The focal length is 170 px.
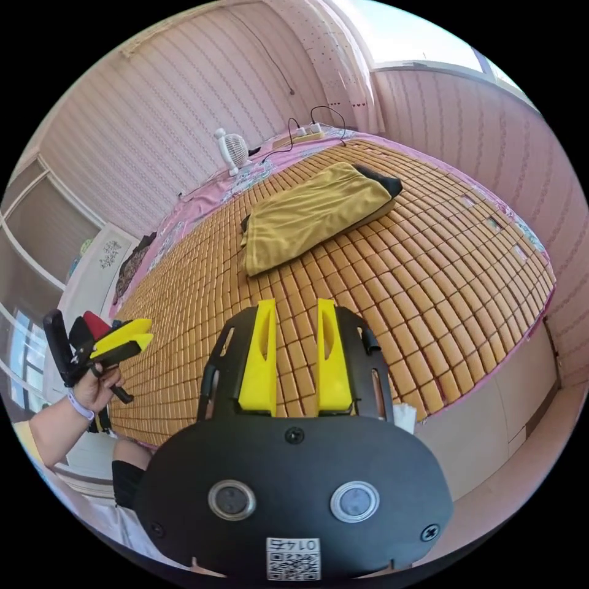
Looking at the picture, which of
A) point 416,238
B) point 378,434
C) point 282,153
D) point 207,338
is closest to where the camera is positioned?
point 378,434

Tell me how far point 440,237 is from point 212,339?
18.92 inches

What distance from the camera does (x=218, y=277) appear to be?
1.354ft

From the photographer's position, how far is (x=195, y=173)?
3.997 feet

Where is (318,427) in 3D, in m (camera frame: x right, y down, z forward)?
(0.007, 0.040, 0.045)

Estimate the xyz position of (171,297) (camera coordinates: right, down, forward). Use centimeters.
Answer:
(-41.6, -1.0, 49.1)

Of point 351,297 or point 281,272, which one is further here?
point 281,272

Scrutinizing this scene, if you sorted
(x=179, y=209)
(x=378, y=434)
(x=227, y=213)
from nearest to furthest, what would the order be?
(x=378, y=434)
(x=227, y=213)
(x=179, y=209)

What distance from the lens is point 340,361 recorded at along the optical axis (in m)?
0.073

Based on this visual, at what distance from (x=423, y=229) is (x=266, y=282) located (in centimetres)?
31.6

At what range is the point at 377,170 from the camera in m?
0.371

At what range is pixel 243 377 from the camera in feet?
0.219

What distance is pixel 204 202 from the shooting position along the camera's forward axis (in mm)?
819

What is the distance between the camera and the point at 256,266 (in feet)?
1.100

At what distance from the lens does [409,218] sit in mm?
264

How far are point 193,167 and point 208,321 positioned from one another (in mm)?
1710

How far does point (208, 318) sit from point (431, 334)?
0.416m

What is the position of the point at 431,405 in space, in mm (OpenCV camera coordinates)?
(163, 126, 142)

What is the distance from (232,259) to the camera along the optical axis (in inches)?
16.51

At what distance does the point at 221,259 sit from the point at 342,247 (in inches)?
12.80

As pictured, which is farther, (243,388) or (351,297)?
(351,297)

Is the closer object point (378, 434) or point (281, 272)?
point (378, 434)

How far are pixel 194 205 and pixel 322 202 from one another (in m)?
1.006
